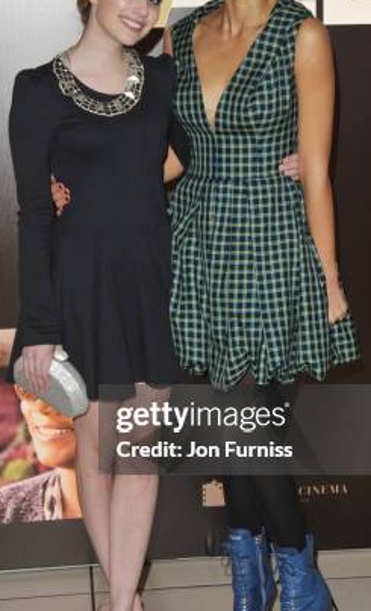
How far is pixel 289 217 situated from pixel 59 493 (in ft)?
3.65

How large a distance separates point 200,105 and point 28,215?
1.31 feet

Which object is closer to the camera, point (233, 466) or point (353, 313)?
point (233, 466)

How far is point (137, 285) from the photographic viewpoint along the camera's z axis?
7.10 feet

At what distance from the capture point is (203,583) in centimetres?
283

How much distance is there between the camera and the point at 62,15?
8.69 feet

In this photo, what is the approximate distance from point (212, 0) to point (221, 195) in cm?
57

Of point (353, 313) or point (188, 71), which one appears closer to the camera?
point (188, 71)

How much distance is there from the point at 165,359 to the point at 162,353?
0.01 metres

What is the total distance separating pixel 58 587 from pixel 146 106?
1.31 meters

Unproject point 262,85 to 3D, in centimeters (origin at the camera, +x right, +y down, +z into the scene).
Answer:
(15, -42, 212)

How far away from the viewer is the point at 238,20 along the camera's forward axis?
221 centimetres

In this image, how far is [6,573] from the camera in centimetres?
293

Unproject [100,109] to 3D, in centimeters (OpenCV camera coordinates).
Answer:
(-16, -36, 207)

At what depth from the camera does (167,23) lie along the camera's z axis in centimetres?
268

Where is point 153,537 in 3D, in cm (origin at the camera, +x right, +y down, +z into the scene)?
(-8, 60, 295)

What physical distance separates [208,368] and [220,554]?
2.77 feet

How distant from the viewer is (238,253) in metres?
2.17

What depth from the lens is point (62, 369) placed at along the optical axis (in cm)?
210

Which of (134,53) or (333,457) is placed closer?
(134,53)

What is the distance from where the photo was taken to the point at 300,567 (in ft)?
7.63
